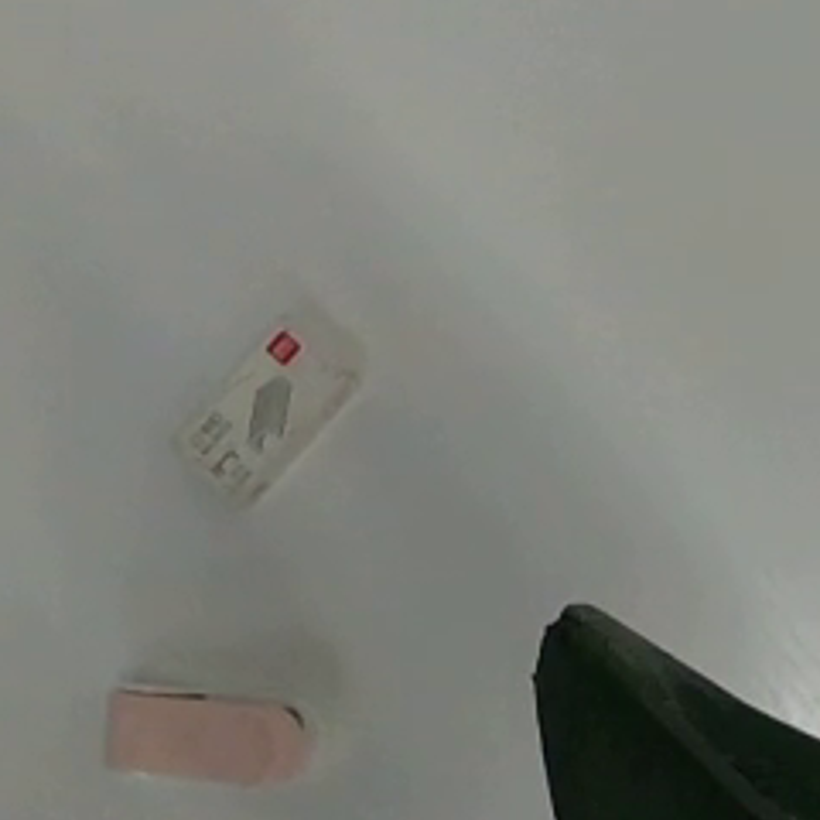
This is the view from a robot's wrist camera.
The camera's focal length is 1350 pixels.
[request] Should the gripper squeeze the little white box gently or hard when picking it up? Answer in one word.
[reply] Gently
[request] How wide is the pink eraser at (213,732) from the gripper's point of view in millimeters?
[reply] 25 mm
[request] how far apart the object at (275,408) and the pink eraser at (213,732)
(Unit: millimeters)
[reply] 100 mm
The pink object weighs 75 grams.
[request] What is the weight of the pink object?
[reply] 75 grams
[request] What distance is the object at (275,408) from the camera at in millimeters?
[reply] 413 mm
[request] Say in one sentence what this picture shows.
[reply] A small white box with a red logo and a pink object with a rounded end lie on a plain pale surface, with a dark gripper finger in the corner.
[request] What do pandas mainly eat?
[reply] Bamboo
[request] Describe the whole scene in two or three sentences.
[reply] The view looks down on a smooth, greyish-white surface that is mostly empty. A small white packet with a red mark and a grey picture on it lies at an angle, and a pink oblong object lies nearer the bottom edge. A dark gripper finger pokes in from the lower right corner.
